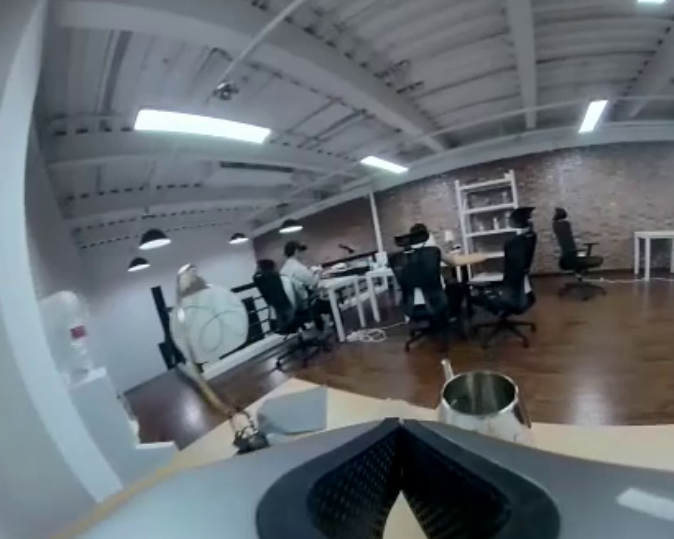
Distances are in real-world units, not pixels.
Between point (377,385) and point (336,232), the distance is 14.4 feet.
Measured from the camera, point (216,138) is 10.1 feet away.
The depth of point (336,232) is 19.3 feet.
